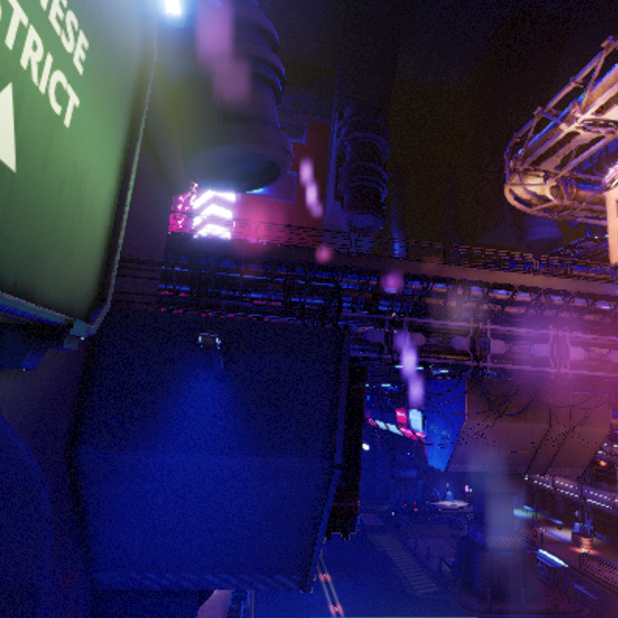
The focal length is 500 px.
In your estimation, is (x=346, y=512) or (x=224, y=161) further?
(x=346, y=512)

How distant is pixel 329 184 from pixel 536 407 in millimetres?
49595

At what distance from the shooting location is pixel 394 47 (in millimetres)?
69042

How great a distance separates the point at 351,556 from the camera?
40.2 meters

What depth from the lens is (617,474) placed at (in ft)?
149

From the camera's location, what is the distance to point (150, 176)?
1272 centimetres

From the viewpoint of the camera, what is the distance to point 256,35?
38.3ft

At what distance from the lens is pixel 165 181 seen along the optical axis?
14.5 meters

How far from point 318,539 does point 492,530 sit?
26.7 meters

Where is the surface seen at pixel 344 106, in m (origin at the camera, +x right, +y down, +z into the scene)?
(5.63, -30.72, 72.38)

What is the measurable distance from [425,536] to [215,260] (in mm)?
33839

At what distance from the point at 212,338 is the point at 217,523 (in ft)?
19.3

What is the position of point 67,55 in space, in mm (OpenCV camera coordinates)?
(-2789, -2994, 5861)

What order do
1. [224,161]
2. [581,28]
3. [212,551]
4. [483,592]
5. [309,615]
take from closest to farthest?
[224,161], [212,551], [309,615], [483,592], [581,28]

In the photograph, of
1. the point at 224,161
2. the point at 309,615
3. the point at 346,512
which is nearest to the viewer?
the point at 224,161

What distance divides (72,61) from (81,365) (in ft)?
18.4

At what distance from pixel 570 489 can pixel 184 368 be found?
53136mm

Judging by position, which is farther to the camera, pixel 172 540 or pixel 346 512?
pixel 346 512

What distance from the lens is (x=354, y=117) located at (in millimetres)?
65522

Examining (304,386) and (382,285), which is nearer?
(304,386)

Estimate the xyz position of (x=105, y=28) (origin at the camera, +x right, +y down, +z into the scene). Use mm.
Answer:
(-2778, -3891, 6830)

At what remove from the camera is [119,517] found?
11.1m

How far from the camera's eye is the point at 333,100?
7516cm
